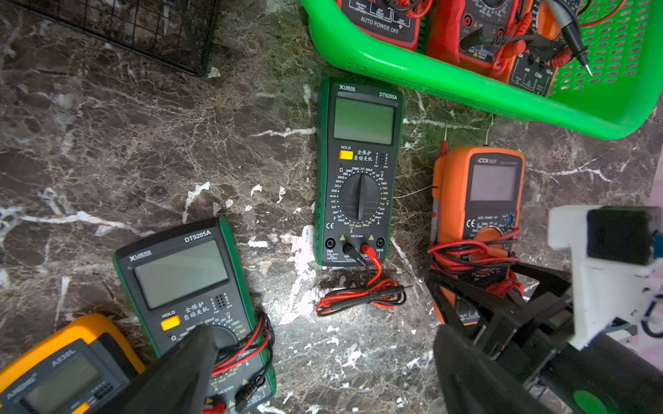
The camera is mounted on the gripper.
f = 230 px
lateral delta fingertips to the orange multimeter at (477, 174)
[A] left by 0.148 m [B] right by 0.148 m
B

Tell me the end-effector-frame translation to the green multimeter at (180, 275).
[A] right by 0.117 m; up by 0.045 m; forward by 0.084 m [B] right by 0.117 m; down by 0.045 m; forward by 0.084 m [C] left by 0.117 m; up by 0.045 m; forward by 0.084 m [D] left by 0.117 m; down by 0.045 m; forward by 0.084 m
D

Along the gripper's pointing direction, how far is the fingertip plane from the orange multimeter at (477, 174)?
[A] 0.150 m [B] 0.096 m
A

